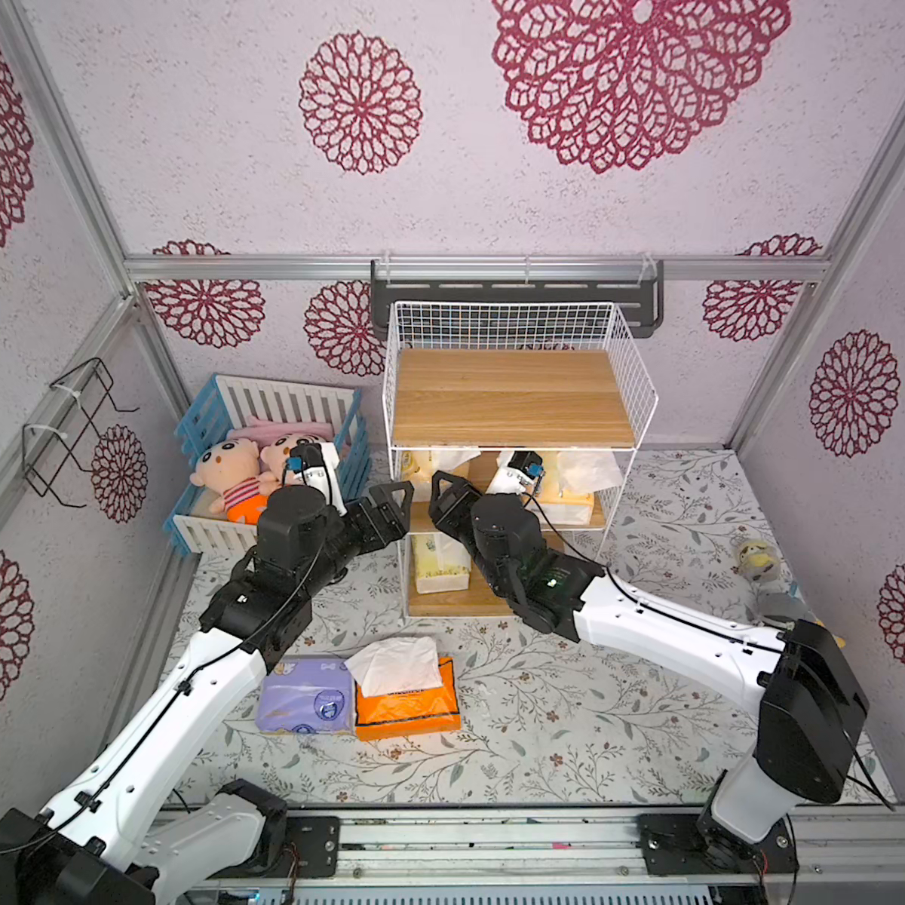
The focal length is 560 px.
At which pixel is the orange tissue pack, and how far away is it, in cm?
(406, 688), 82.0 cm
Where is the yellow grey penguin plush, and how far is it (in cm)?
(759, 559), 99.7 cm
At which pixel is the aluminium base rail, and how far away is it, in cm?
(224, 852), 58.8 cm
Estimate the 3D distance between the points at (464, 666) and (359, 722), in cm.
20.6
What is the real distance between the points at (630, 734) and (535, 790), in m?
0.172
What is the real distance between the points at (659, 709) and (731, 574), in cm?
31.3
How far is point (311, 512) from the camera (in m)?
0.538
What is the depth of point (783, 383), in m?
1.119
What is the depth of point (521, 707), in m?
0.880
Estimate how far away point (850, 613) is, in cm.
92.8
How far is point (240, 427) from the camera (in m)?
1.158
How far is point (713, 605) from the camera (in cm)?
100.0
